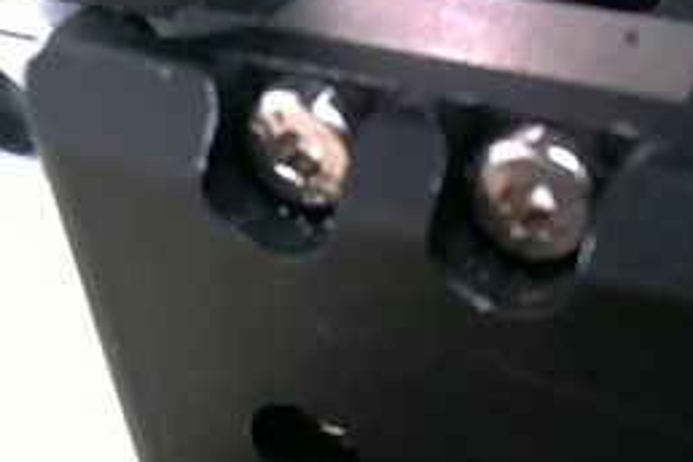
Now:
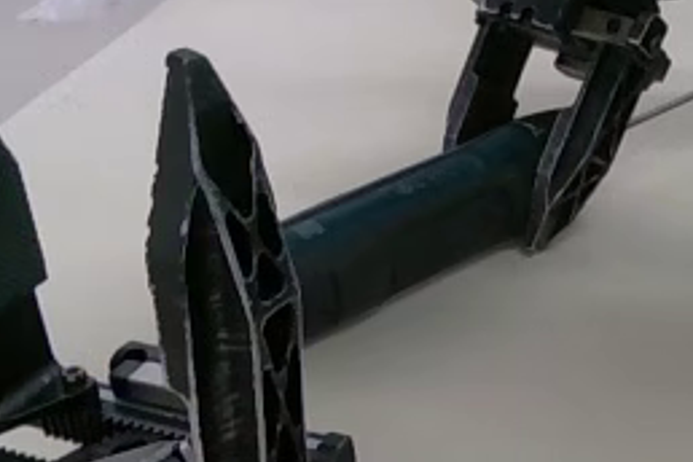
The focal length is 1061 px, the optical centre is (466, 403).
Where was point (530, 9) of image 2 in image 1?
out of view
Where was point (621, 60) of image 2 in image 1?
out of view
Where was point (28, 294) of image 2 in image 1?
out of view
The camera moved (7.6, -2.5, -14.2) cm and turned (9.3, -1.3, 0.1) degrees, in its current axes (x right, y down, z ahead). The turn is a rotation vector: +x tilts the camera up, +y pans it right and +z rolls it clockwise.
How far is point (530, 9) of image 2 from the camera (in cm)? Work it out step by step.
Same point in image 1: out of view, so can't triangulate
Depth ≈ 37.6 cm
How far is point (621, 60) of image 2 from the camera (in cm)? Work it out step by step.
Same point in image 1: out of view, so can't triangulate
Depth ≈ 37.9 cm
